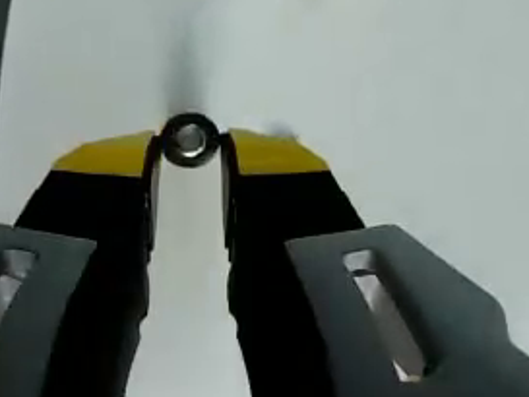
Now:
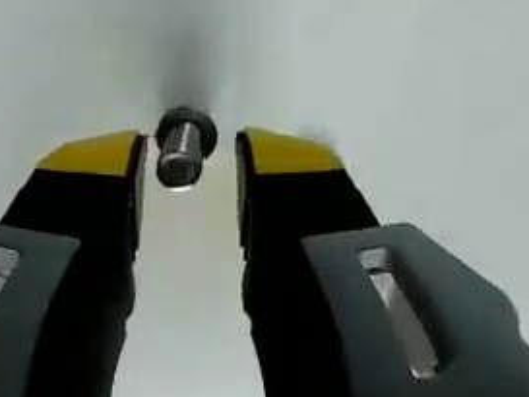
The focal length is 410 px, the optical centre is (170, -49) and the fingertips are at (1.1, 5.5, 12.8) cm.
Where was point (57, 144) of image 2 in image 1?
[74, 145]
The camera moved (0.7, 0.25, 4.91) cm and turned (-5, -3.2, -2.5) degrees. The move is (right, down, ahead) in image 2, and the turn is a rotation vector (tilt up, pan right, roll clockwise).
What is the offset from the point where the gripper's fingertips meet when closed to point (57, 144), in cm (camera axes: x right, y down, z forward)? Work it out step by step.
Match in image 1: (74, 145)
Lens distortion: noticeable, but triangulation still works here
Corrected for the turn = (74, 145) rotated by (5, 3.2, 2.5) degrees = (94, 97)
Parallax in y = 97 - 144 = -47 px
Pixels from centre = 97 - (-49) = 146 px
Depth = (focal length * move down - pixels from centre * move ahead) / parallax = (410 * 0.25 - 146 * 4.91) / (-47) = (102.5 - 716.86) / (-47) = -614.36 / (-47) = 13.1 cm
Right of the camera: about -4.1 cm
Down from the camera: about 6.9 cm
Offset = (right, down, depth) - fingertips = (-4.1, 6.9, 13.1) - (1.1, 5.5, 12.8) = (-5.2, 1.4, 0.3) cm
If I closed now, would that point be between the fingertips? no
